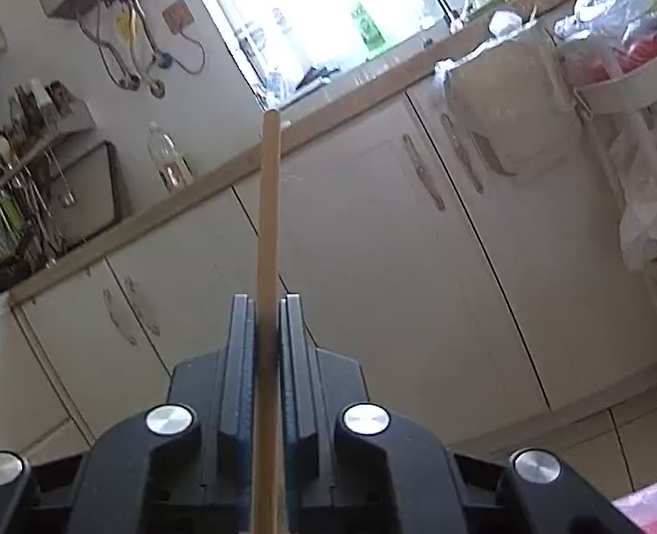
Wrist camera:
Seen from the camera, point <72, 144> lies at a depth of 164.9 cm.
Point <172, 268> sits 110.0 cm from the camera.
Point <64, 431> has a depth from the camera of 127.3 cm.
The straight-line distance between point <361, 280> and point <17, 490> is 93.9 cm.
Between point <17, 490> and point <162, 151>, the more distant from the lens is point <162, 151>.
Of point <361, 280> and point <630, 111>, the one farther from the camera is point <361, 280>.
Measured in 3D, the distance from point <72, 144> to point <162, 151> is 39.3 cm.
